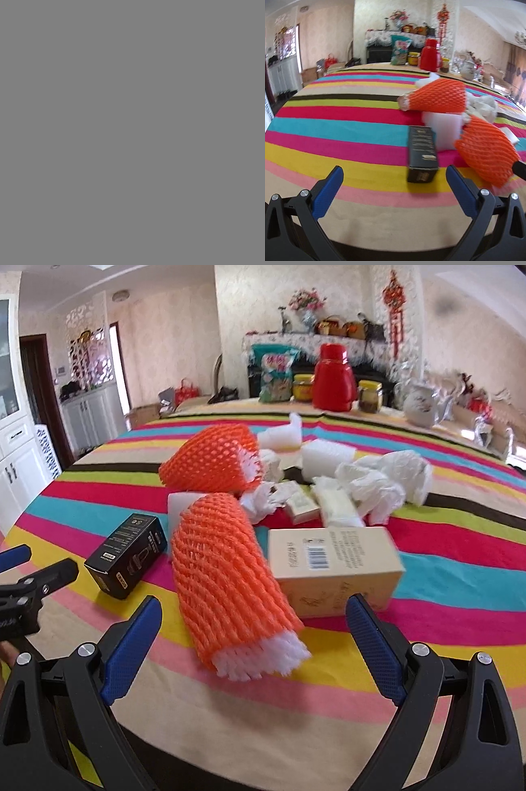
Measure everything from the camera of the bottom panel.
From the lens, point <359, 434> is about 21 in away.
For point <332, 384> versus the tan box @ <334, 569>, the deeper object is point <332, 384>.
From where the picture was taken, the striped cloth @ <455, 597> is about 7 in away.
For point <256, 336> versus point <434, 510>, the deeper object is point <256, 336>.
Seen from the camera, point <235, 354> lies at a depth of 88 in.
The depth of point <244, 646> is 5 in.
